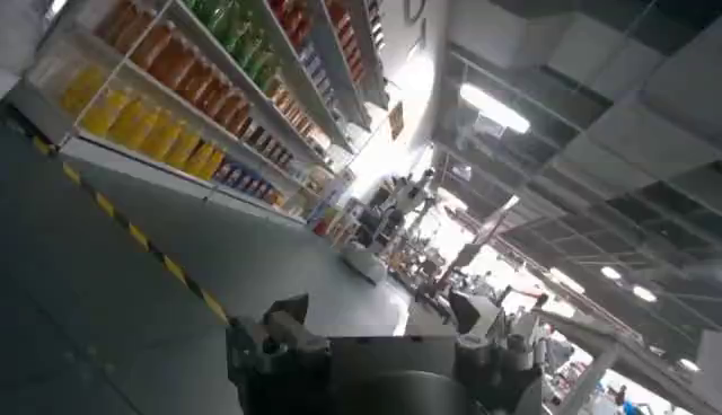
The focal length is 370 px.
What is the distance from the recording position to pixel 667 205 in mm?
4045

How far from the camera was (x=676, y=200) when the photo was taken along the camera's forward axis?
398.8 cm
